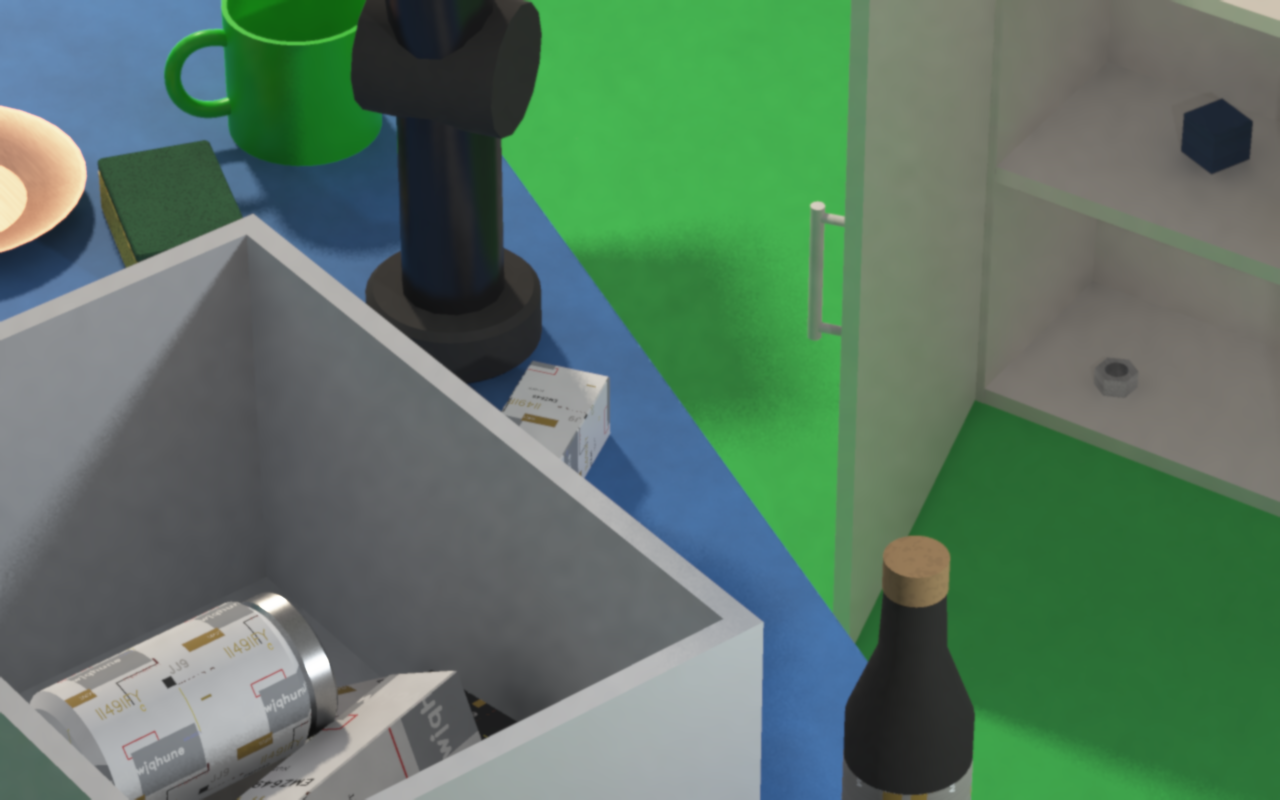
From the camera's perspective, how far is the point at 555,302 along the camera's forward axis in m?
2.815

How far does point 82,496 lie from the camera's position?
2505 millimetres

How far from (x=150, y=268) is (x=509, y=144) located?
215.2cm

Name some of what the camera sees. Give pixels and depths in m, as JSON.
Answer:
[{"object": "bottle", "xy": [910, 690], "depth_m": 2.292}, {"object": "sponge", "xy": [164, 198], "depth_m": 2.836}]

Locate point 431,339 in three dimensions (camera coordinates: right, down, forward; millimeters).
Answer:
(-113, -33, 2734)

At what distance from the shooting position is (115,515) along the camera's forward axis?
8.287 feet

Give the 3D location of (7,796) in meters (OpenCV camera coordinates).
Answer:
(-0.279, 0.175, 2.233)

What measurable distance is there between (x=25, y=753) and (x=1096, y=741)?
186.3 centimetres

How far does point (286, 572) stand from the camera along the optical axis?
102.25 inches

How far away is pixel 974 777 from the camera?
391.5cm

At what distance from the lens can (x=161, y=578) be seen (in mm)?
2569

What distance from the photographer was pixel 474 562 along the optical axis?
2.425 metres

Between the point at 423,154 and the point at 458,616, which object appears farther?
the point at 423,154

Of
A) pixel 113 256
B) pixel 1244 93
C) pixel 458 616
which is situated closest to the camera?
pixel 458 616

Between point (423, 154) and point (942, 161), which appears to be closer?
point (423, 154)

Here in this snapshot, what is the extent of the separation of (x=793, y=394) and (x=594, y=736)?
6.900 feet

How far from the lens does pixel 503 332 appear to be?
2.740 metres

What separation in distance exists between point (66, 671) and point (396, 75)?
360 millimetres
